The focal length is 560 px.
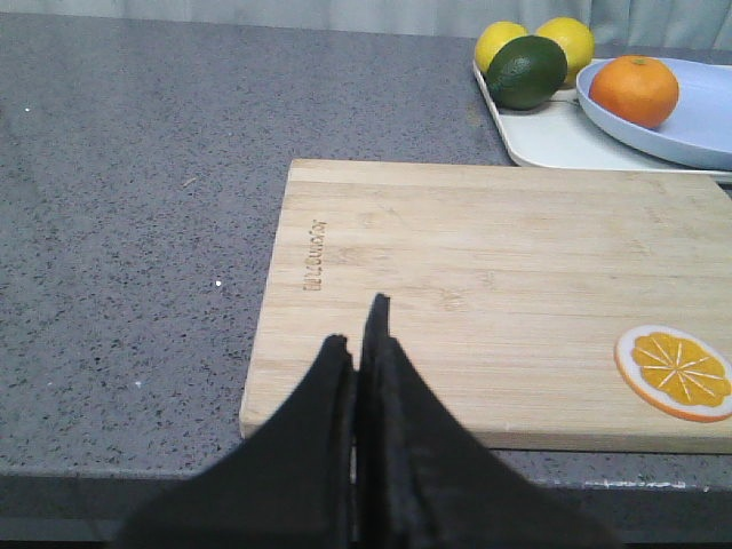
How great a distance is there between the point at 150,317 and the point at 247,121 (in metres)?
0.257

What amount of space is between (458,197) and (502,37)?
27.3cm

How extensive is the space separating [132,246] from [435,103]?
337 millimetres

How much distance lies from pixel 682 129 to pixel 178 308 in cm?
49.5

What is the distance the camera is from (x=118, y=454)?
24.9cm

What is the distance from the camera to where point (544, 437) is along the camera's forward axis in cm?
25.4

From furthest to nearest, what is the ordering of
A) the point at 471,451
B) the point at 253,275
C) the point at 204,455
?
the point at 253,275
the point at 204,455
the point at 471,451

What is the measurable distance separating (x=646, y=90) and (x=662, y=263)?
0.212 m

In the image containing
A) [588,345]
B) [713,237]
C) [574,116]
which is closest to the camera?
[588,345]

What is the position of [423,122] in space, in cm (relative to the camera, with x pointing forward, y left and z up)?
(53.7, -5.4, 12.1)

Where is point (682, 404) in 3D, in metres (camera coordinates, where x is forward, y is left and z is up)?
(0.263, -0.146, -0.072)

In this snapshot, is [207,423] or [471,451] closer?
[471,451]

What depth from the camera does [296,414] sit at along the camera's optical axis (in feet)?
0.279

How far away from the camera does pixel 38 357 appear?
0.950ft

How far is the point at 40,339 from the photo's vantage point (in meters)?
0.300

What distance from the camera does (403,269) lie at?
33.4cm

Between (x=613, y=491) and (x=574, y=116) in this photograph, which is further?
(x=574, y=116)

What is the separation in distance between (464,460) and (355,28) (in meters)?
0.751

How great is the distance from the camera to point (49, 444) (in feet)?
0.823

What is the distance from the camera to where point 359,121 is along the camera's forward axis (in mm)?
532

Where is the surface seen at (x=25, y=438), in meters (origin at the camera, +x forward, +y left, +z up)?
(0.252, 0.152, -0.085)

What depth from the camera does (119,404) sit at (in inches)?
10.61

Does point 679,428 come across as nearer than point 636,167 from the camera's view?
Yes
